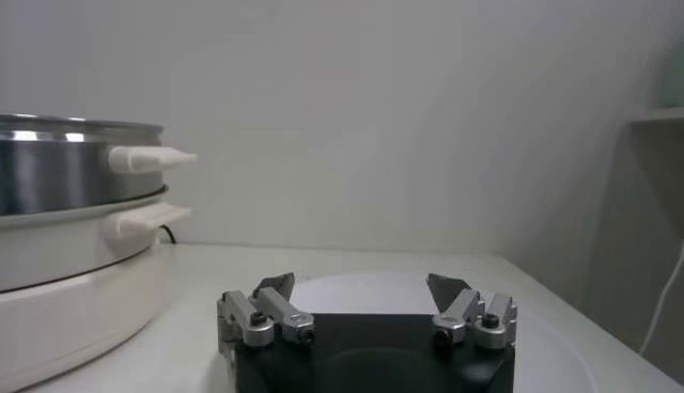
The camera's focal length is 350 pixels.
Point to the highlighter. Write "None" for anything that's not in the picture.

None

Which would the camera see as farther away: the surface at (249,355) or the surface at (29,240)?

The surface at (29,240).

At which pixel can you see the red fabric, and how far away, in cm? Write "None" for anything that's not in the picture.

None

